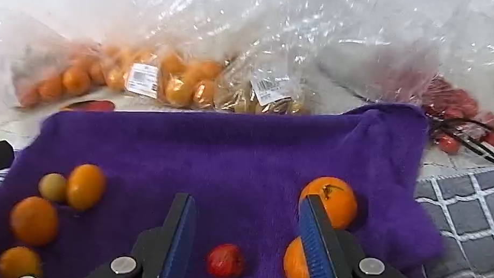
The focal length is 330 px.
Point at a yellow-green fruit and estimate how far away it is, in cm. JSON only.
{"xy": [53, 185], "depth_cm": 25.0}
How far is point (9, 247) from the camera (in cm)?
21.0
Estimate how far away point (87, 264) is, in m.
0.21
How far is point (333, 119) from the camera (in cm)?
29.8
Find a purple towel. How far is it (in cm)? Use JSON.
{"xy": [231, 146], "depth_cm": 31.1}
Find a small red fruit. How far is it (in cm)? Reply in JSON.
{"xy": [225, 261], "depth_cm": 20.0}
